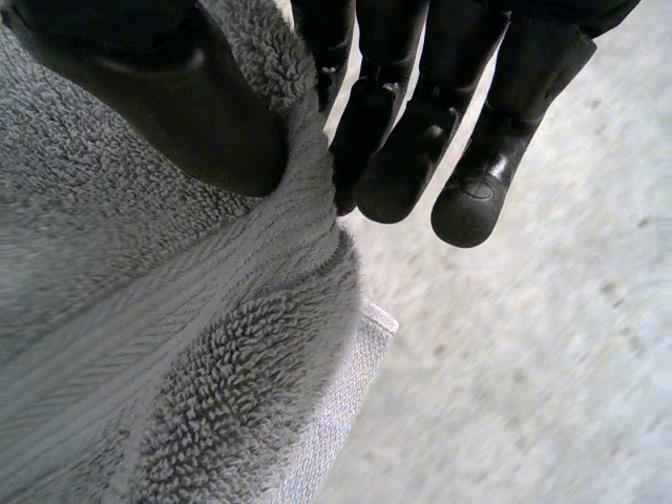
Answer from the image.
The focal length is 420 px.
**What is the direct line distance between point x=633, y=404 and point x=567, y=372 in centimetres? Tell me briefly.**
It's about 9 cm.

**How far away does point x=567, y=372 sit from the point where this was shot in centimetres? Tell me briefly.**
52 cm, roughly.

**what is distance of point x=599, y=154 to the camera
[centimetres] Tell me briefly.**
About 62 cm from the camera.

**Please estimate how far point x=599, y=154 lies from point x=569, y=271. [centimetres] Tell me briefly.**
They're about 20 cm apart.

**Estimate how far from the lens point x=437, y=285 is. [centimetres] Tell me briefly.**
It's roughly 54 cm from the lens.

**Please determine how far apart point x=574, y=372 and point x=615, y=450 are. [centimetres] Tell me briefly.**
The distance is about 10 cm.

